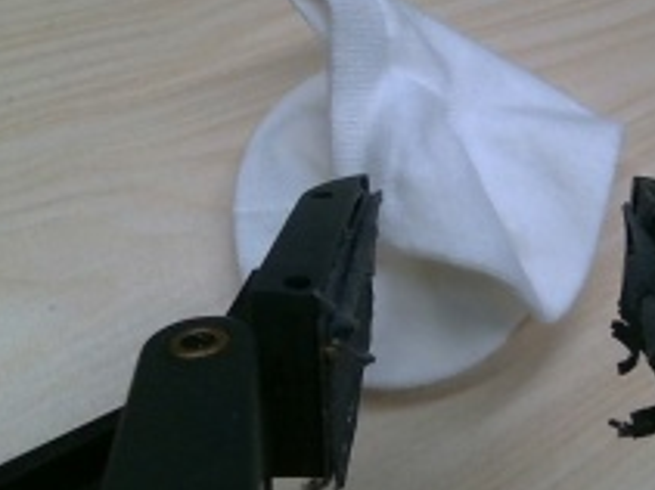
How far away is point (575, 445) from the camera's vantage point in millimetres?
143

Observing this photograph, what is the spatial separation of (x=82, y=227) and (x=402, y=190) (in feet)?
0.254

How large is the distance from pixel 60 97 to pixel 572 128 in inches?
5.11

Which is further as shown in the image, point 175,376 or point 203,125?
point 203,125

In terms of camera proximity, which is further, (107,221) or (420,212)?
(107,221)

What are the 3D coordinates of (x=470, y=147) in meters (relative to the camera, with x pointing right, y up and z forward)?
(0.032, 0.022, 0.149)

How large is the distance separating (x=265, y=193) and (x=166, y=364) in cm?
9.3

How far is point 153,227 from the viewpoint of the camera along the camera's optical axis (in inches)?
6.53

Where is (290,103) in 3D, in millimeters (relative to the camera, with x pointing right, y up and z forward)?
(-9, 36, 174)

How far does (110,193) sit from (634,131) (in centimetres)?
14.4

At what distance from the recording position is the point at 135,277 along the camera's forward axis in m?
0.160

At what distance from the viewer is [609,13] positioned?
0.212 metres

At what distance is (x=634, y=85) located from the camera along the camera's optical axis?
0.644 ft

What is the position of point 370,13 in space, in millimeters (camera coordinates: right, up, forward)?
(9, 49, 142)

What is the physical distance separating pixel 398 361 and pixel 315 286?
7.9 cm

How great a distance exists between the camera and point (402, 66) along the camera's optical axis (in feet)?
0.480

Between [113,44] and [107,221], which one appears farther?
[113,44]

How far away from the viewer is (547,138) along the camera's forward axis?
152mm

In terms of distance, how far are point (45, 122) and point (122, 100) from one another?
0.019 meters

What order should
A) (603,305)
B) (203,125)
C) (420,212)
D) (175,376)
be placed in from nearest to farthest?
(175,376) < (420,212) < (603,305) < (203,125)

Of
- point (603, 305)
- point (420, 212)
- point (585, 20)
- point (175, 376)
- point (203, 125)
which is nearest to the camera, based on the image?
point (175, 376)

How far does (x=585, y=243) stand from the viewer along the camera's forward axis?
0.474ft

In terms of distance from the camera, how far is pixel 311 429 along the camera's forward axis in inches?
3.14
